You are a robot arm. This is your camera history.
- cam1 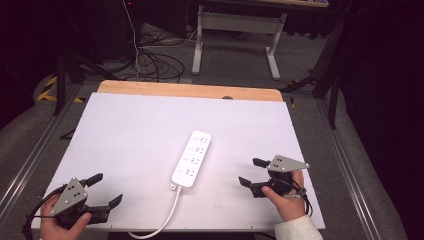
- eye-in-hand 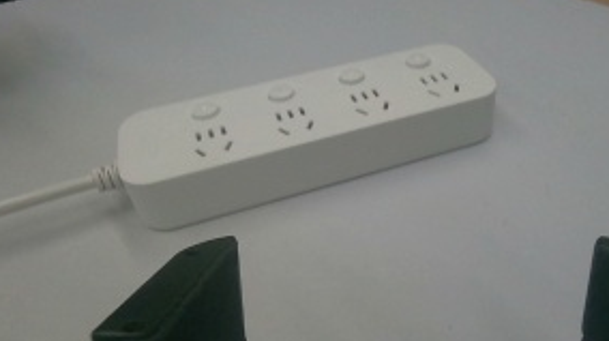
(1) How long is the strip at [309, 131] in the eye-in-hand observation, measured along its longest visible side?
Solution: About 20.1 centimeters, I think.
